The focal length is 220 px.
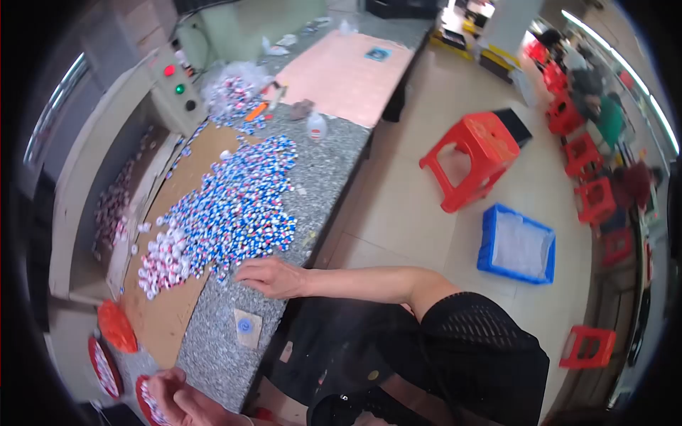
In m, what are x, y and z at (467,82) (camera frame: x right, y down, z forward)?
(1.159, -1.276, 1.666)

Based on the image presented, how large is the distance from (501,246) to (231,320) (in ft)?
4.199

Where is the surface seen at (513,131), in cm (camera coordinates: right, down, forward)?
(132.1, -64.9, 132.8)

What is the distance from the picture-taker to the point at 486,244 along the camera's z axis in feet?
3.512

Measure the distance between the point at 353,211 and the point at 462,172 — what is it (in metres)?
0.912

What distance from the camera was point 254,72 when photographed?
52.3 centimetres

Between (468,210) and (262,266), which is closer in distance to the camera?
(262,266)

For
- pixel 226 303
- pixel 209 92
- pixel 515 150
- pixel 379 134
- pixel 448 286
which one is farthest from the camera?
pixel 379 134

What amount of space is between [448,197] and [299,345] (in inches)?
41.57

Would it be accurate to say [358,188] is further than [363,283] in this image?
Yes

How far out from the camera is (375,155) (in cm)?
132.4

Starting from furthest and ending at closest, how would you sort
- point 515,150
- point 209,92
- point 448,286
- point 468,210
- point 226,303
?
point 468,210 → point 515,150 → point 209,92 → point 226,303 → point 448,286

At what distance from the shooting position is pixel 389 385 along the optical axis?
0.580 ft

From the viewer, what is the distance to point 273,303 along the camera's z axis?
373mm

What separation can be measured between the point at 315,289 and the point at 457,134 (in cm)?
98.3

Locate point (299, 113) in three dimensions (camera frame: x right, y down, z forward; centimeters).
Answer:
(-12.8, -24.5, 50.0)

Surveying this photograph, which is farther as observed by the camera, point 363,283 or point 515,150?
point 515,150

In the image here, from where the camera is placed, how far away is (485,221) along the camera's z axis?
1.156m

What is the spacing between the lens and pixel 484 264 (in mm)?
1025

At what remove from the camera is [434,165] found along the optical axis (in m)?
1.185

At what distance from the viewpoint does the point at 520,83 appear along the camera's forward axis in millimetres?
1801

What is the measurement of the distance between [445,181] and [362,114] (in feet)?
2.616

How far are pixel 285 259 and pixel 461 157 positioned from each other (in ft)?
4.880
